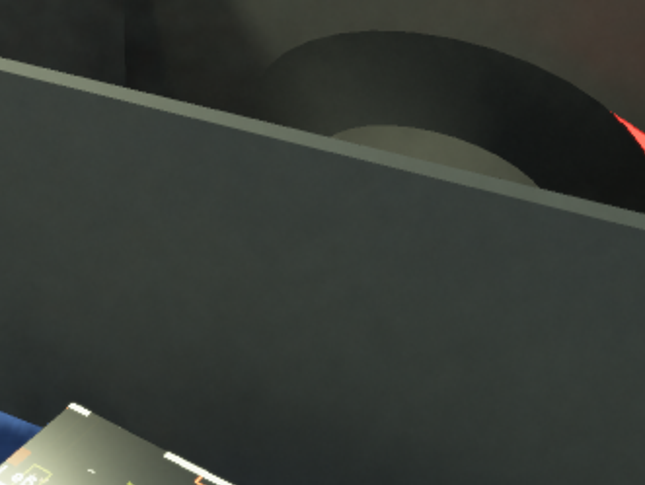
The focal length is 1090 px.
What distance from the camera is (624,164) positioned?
1.431ft

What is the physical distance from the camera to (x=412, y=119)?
430mm

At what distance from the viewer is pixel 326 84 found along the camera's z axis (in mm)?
446

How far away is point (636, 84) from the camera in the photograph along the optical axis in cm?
60.2

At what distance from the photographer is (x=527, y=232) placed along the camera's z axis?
32.5cm

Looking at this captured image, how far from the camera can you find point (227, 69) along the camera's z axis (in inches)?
27.07

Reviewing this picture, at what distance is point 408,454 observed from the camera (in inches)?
15.23

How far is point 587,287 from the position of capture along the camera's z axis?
1.071ft

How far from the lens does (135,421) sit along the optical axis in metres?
0.436
